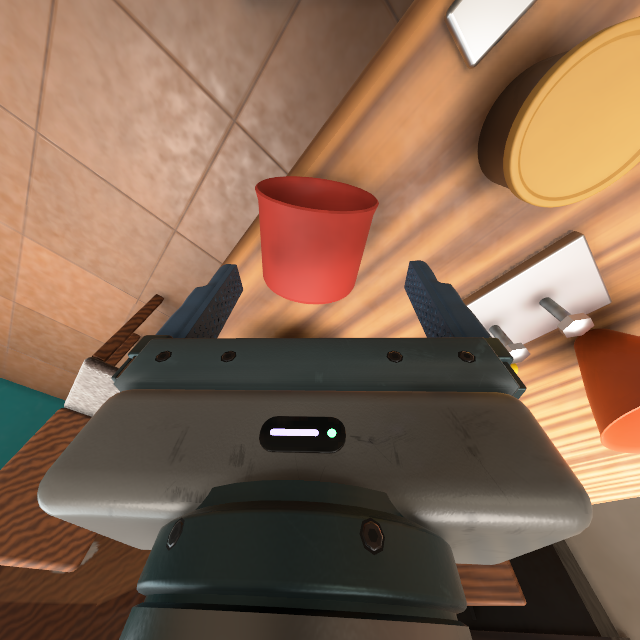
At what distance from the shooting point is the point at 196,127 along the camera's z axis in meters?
0.825

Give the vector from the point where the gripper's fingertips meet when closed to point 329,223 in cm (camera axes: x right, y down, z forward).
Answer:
(0.5, -3.6, 0.2)

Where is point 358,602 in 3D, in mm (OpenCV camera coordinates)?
(5, 37, 32)

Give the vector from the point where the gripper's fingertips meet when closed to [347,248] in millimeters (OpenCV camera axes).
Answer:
(20, -25, 21)

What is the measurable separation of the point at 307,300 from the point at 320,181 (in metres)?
0.117

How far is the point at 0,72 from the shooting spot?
754 mm

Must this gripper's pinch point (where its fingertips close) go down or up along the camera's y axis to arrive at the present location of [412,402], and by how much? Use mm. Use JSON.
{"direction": "down", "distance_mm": 50}

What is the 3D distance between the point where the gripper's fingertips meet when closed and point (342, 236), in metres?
0.036

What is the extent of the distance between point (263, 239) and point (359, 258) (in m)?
0.081

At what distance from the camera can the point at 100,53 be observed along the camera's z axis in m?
0.722

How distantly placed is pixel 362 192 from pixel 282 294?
0.115m

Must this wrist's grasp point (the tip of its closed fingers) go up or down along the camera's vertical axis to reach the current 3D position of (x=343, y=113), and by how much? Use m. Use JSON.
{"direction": "up", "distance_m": 0.147}

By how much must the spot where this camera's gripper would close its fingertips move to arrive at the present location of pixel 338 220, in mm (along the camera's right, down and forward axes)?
(11, -38, 1)

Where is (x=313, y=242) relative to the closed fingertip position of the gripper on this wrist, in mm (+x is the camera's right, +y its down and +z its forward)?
(-6, -26, 10)

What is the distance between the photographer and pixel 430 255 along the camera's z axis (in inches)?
10.76

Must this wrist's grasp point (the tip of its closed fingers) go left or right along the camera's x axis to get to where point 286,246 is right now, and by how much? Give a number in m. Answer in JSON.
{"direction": "left", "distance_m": 0.026}

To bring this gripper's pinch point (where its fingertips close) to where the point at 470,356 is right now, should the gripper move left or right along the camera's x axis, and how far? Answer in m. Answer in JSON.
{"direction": "right", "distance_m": 0.042}

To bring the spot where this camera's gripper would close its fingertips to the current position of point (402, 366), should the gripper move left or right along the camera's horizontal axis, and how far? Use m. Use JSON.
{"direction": "right", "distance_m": 0.022}

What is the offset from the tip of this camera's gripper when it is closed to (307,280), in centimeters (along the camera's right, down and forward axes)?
(-1.1, -0.2, 3.1)

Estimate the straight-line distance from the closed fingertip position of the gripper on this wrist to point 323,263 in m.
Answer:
0.026
